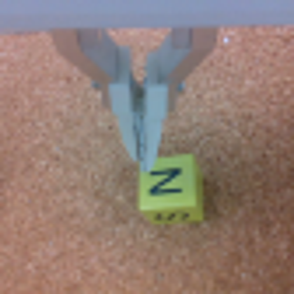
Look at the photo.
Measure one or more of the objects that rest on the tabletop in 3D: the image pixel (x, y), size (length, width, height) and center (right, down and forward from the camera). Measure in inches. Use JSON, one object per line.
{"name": "yellow letter cube", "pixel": [173, 190], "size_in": [1.4, 1.3, 1.3], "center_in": [0.7, 1.1, 9.1]}

